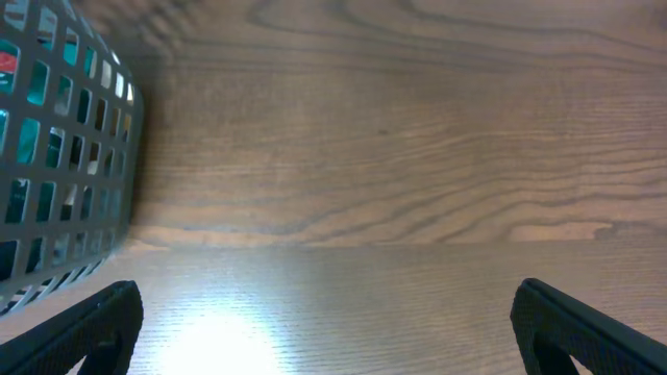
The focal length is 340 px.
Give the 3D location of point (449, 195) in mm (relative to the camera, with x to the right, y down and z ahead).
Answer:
(131, 10, 371)

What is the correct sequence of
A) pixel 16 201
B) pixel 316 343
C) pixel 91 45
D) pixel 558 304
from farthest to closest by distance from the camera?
1. pixel 316 343
2. pixel 91 45
3. pixel 16 201
4. pixel 558 304

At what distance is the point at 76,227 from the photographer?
25.5cm

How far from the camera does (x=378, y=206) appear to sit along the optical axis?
367 mm

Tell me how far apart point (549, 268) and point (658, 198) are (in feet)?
0.496

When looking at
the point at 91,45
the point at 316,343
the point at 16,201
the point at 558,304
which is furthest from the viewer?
the point at 316,343

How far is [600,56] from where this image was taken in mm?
391

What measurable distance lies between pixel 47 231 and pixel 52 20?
139 millimetres

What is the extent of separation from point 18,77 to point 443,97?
14.18 inches

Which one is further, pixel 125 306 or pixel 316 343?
pixel 316 343

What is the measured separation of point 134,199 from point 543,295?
379mm

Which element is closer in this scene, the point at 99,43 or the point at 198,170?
the point at 99,43

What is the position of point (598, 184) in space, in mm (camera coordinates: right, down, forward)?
(303, -1, 378)

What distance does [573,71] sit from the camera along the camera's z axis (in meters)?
0.389

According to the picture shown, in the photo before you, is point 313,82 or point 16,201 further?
point 313,82

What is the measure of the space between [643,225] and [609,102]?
0.474 feet

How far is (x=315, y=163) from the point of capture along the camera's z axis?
0.368 meters

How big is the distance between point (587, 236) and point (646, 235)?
0.068 metres

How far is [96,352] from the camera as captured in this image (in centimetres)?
8.2

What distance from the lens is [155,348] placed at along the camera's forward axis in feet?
1.133

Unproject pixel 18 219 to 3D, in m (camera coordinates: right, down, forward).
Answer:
(-0.187, 0.020, 0.201)

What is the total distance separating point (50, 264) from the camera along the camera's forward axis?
9.03 inches

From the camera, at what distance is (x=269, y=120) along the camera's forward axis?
37.0cm
